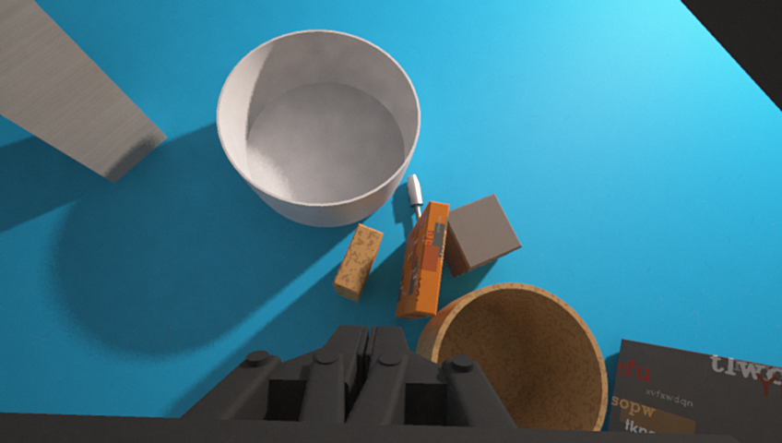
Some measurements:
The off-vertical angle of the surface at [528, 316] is 4 deg.
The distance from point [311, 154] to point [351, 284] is 4.6 inches.
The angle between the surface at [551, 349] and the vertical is 4 deg.
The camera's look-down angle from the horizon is 73 deg.
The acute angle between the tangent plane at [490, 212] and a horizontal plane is 0 deg.
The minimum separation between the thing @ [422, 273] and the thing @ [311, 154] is 1.0 inches.
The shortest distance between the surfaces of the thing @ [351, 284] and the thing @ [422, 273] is 0.7 inches.
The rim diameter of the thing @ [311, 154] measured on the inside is 4.6 inches.
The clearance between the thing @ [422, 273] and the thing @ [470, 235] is 0.4 inches.
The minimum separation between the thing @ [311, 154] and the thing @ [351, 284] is 0.6 inches.
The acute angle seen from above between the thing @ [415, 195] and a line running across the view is 82 deg.
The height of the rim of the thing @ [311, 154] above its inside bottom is 1.9 inches.
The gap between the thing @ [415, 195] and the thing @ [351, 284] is 1.3 inches.
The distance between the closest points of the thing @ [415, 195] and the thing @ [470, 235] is 0.2 inches.
